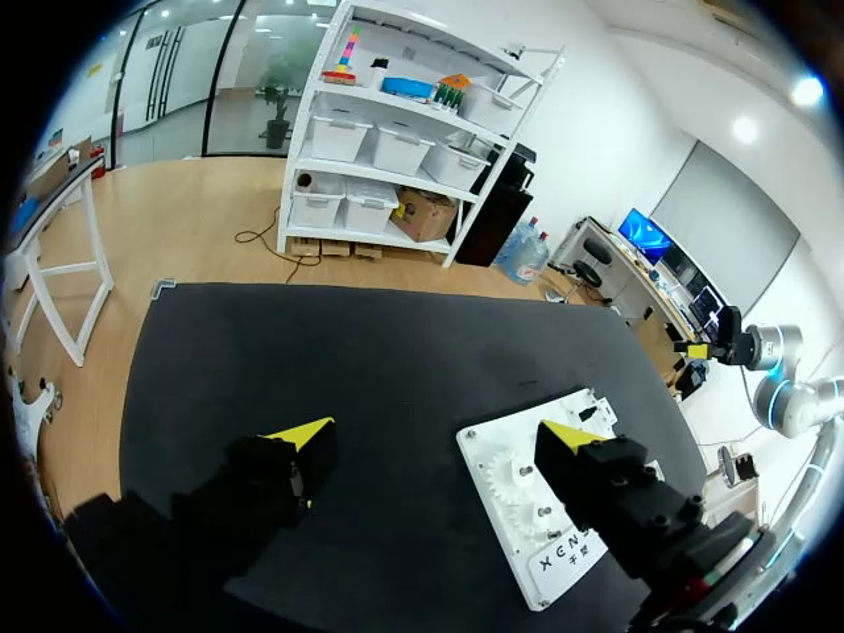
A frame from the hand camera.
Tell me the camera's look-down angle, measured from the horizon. 41 deg
